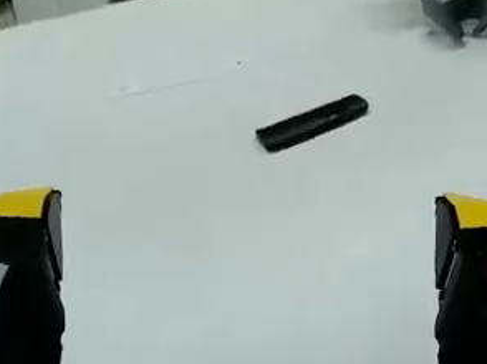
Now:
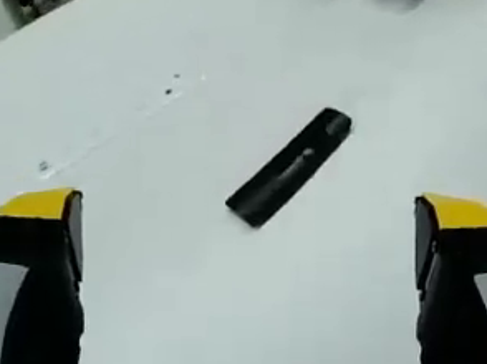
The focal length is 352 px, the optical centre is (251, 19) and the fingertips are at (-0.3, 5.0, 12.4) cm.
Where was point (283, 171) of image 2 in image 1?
[308, 123]
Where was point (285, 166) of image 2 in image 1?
[310, 120]
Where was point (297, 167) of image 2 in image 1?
[319, 124]
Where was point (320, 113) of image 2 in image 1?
[348, 96]
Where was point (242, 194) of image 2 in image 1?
[271, 129]
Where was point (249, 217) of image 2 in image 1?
[271, 146]
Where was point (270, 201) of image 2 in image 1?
[293, 138]
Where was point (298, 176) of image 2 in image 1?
[319, 128]
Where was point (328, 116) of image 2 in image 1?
[353, 100]
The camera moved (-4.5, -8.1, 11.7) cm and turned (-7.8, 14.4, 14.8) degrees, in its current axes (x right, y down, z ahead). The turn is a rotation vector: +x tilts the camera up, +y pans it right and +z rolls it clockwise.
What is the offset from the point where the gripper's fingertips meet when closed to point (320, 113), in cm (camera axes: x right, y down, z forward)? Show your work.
Match in image 1: (348, 96)
Lens distortion: small
Corrected for the turn = (348, 96) rotated by (7.8, -14.4, -14.8) degrees = (267, 31)
Shift in y = 31 - 113 = -82 px
Pixels from centre = 31 - 19 = 12 px
Depth = (focal length × move down - pixels from centre × move ahead) / shift = (352 × (-8.1) - 12 × 11.7) / (-82) = (-2851.2 - 140.4) / (-82) = -2991.6 / (-82) = 36.5 cm
Right of the camera ≈ 7.4 cm
Down from the camera ≈ 10.1 cm
From the fingertips = (right, down, depth) - fingertips = (7.4, 10.1, 36.5) - (-0.3, 5.0, 12.4) = (7.7, 5.1, 24.1) cm
Would the fingertips close on that exact spot? no
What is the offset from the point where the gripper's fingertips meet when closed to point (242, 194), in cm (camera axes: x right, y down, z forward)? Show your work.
Match in image 1: (271, 129)
Lens distortion: too large to triangulate
Depth ≈ 29.2 cm
Right of the camera ≈ -0.8 cm
Down from the camera ≈ 15.9 cm
From the fingertips = (right, down, depth) - fingertips = (-0.8, 15.9, 29.2) - (-0.3, 5.0, 12.4) = (-0.5, 10.9, 16.8) cm
Would the fingertips close on that exact spot? no
